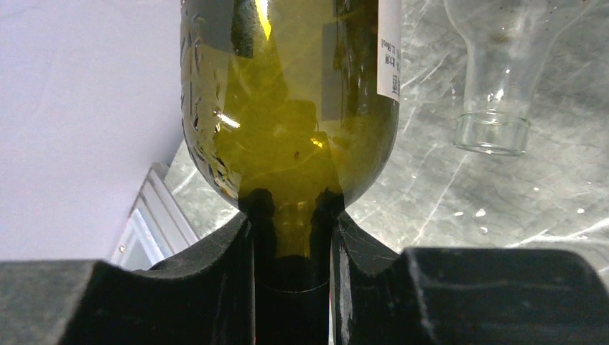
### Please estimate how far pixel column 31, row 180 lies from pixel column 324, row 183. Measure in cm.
38.8 cm

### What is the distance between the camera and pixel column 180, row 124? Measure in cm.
41.3 cm

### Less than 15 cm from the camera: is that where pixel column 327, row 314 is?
Yes

